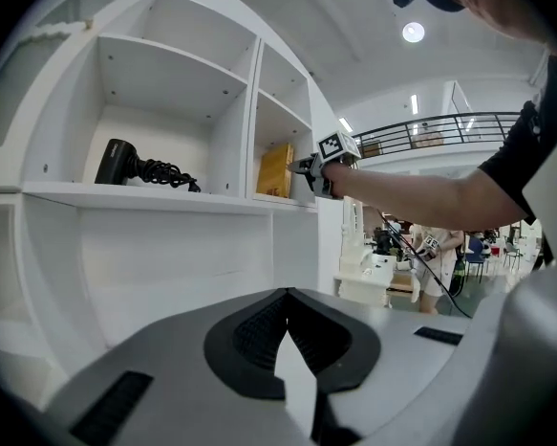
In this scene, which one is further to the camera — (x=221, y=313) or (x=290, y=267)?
(x=290, y=267)

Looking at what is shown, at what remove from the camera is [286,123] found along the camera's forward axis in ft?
1.50

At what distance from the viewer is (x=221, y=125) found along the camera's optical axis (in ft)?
1.25

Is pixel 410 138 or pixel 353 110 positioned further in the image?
pixel 353 110

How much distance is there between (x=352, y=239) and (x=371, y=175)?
1209 mm

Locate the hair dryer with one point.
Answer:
[124, 163]

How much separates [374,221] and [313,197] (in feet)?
20.21

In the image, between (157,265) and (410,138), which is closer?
(157,265)

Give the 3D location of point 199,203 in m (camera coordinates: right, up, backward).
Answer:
(-0.151, 0.036, -0.255)

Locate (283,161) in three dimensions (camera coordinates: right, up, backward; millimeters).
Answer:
(17, 236, -522)

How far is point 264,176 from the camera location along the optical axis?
0.59 metres

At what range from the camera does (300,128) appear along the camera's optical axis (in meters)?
0.48

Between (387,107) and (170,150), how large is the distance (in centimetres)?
558.0

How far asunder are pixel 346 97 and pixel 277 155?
508.0cm

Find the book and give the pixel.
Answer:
(277, 169)

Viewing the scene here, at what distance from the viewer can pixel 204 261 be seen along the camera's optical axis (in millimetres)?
465

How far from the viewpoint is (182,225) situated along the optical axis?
16.45 inches

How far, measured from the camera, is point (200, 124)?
1.376ft

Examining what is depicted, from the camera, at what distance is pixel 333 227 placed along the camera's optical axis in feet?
3.80
